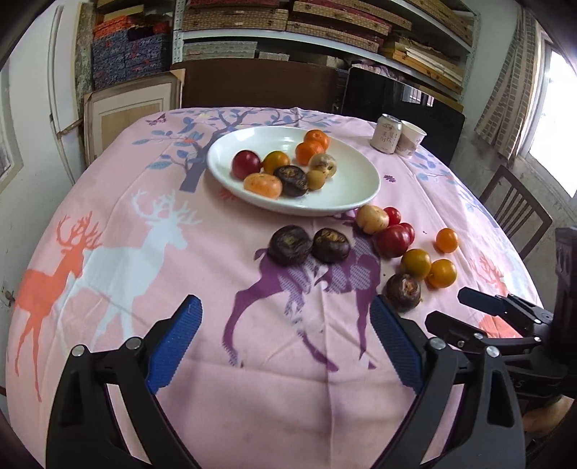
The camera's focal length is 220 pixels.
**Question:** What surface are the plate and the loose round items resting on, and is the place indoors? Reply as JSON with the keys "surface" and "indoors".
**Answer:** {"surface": "table covered with a patterned cloth", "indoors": true}

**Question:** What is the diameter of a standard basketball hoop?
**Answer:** 18 inches (about 46 cm)

**Question:** From this vantage point, how far off is the point at column 344, row 240? (in centimeters)
**Answer:** 22.3

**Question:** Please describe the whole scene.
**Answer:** A table with a pink deer-patterned cloth stands in a cluttered room, with a plate of round, fruit-like items on it and more of them lying loose nearby. A can and a white cup stand behind the plate, and shelves with stacked items are in the background. Black gripper fingers reach in from the bottom, and another black device is at the right with part of a hand below it.

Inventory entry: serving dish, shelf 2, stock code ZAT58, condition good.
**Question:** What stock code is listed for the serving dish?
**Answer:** The stock code listed for the serving dish is ZAT58.

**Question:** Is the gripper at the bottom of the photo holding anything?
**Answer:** No, its black fingers are open and nothing is between them.

